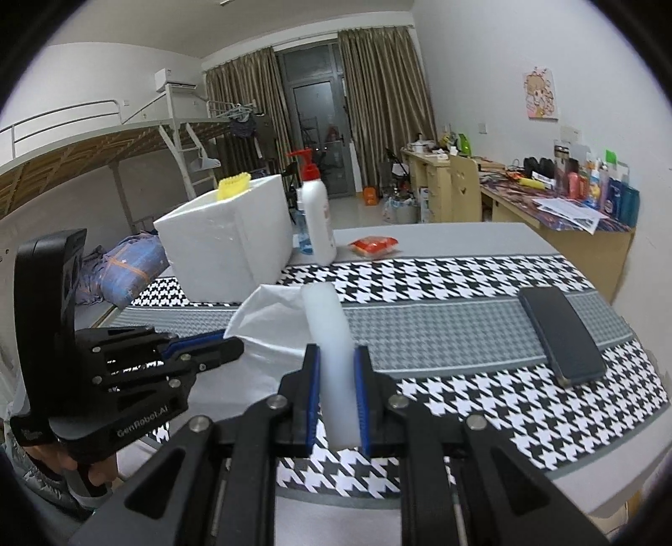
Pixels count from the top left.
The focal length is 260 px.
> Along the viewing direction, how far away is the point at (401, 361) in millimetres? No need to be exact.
244 mm
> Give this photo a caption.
Black grippers work over a houndstooth-patterned table in a dorm-like room with a loft bed and desks.
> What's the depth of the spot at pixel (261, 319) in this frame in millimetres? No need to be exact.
177 mm
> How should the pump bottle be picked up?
Grip it around the body and keep it upright, without pressing the pump.
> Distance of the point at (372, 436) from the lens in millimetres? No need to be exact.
64 mm
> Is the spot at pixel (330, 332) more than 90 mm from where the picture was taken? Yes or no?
yes
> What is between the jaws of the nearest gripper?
A white, elongated object
